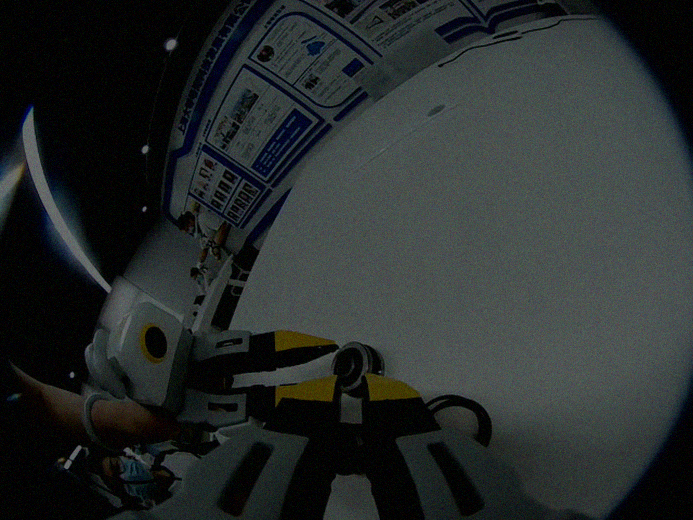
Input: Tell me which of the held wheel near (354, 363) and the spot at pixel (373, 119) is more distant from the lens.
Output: spot at pixel (373, 119)
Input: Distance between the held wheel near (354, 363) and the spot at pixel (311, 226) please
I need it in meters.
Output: 0.35
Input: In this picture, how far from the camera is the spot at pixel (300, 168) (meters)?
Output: 2.40
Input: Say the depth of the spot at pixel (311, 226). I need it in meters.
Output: 0.46
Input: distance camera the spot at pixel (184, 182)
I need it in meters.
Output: 2.64
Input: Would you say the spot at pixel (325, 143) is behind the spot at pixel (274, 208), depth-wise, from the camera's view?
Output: no
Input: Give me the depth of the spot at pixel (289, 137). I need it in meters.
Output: 2.05
